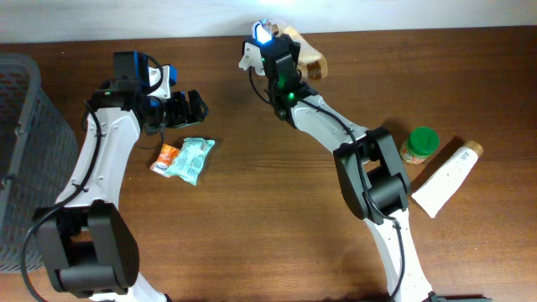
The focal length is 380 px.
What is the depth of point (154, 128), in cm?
77.9
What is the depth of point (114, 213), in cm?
45.3
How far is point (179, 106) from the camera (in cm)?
75.6
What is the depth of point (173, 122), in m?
0.763
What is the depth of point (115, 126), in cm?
54.9
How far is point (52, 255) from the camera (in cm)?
45.2
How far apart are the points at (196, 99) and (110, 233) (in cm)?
38.0
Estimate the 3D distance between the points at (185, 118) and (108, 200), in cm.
31.2
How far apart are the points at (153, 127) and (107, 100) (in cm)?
19.6
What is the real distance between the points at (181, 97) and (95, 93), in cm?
18.4
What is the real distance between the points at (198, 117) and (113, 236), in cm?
36.3
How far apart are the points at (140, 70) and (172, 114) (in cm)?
11.2
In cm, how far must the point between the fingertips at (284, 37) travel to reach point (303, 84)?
20.6
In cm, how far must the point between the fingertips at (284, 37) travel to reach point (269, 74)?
21.1
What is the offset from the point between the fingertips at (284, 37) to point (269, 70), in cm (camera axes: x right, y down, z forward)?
-3.8, 11.9, -17.4
